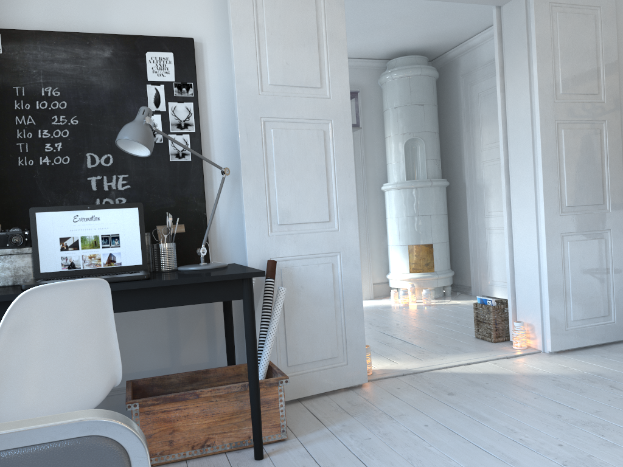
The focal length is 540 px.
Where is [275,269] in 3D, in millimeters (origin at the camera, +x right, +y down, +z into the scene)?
(-178, 128, 2698)

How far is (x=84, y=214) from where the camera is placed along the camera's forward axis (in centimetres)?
227

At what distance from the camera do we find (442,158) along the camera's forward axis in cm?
664

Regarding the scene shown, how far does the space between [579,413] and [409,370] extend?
104 centimetres

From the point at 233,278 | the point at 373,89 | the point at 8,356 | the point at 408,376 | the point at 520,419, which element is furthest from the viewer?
the point at 373,89

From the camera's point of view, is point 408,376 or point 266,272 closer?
point 266,272

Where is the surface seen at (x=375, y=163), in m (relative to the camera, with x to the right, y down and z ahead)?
(0.77, -0.95, 6.44)

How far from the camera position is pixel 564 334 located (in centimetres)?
346

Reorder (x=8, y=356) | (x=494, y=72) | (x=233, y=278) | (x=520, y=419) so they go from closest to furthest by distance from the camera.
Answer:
1. (x=8, y=356)
2. (x=233, y=278)
3. (x=520, y=419)
4. (x=494, y=72)

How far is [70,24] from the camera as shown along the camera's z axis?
2.59 metres

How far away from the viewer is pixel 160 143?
2.68 meters

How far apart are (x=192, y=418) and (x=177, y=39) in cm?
181

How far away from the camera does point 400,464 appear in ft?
6.69

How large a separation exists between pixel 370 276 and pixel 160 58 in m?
4.18

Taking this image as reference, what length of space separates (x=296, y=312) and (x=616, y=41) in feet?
9.18

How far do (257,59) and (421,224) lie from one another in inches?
143

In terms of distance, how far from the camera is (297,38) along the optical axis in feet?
9.27

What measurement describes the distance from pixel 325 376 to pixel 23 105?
1992 millimetres

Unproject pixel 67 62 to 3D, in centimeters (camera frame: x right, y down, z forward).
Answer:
(-115, -85, 254)

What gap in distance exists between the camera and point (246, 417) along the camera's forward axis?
2275 millimetres

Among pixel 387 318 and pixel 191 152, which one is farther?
pixel 387 318

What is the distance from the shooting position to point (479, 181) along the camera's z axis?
5.90m

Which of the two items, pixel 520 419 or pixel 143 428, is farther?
pixel 520 419
